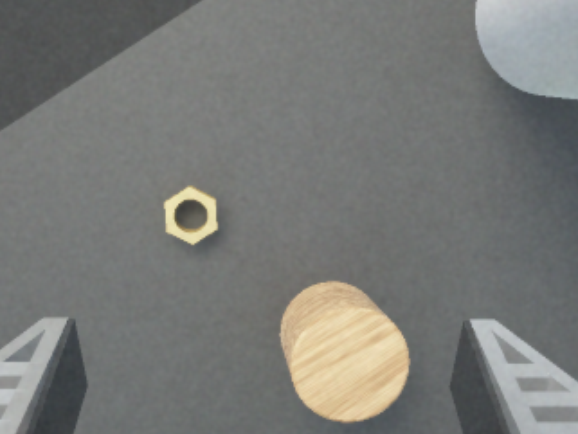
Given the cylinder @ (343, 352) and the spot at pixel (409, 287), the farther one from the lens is the spot at pixel (409, 287).
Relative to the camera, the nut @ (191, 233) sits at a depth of 221 mm.
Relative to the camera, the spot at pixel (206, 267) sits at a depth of 231 mm.
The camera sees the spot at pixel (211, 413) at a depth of 237 mm.
